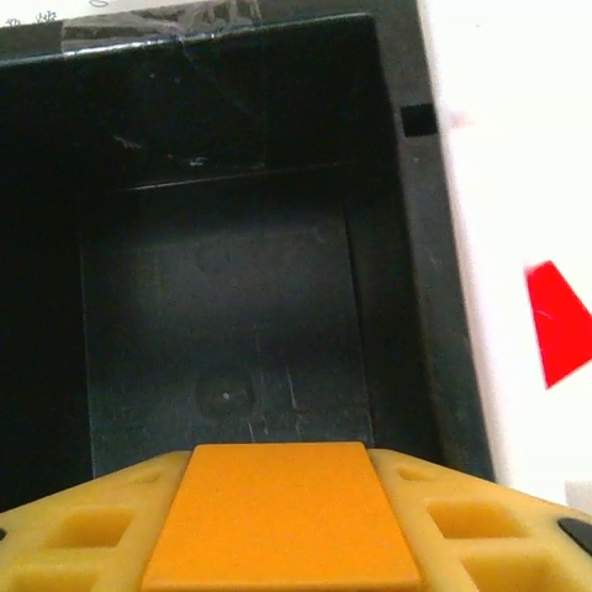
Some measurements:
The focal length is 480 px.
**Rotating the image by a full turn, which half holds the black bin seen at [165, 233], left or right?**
left

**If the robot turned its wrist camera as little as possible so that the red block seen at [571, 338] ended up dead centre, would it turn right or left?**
right

